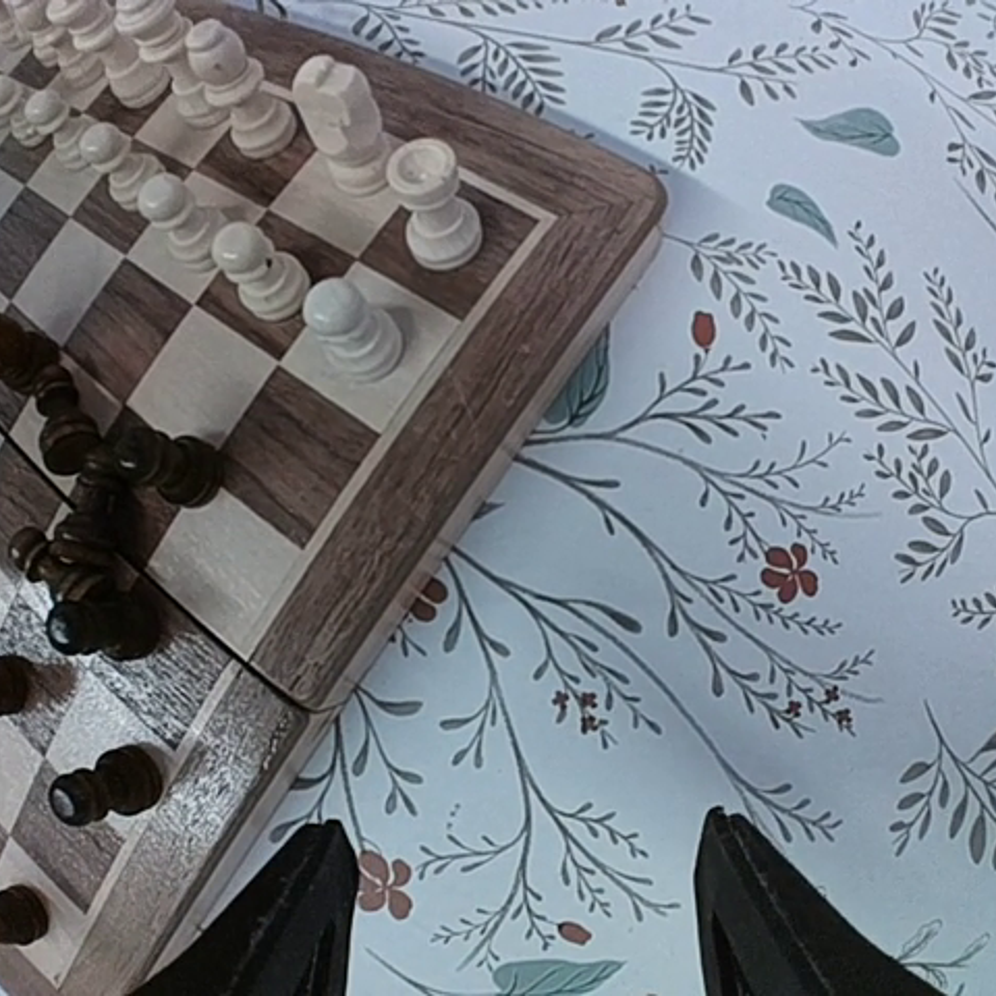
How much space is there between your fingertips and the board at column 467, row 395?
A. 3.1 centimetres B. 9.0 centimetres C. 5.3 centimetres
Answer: B. 9.0 centimetres
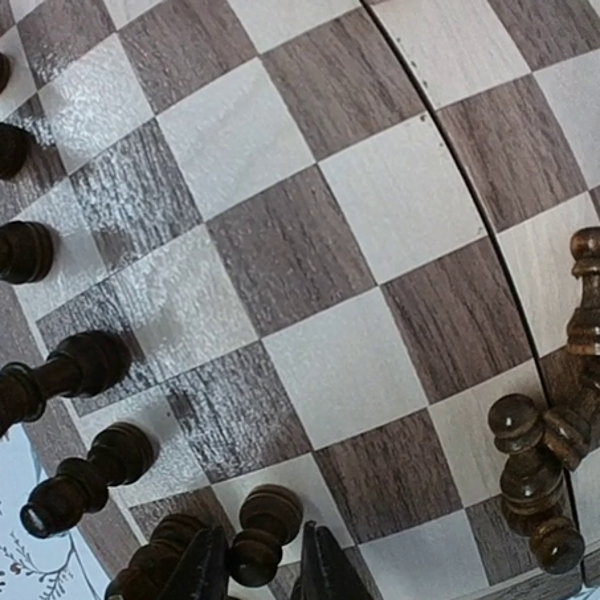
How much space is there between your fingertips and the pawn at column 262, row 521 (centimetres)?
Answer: 0.7 centimetres
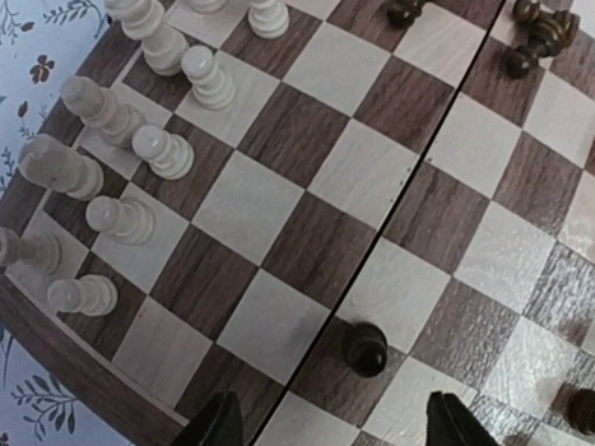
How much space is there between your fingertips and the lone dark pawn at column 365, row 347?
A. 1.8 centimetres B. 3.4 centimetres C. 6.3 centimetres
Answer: B. 3.4 centimetres
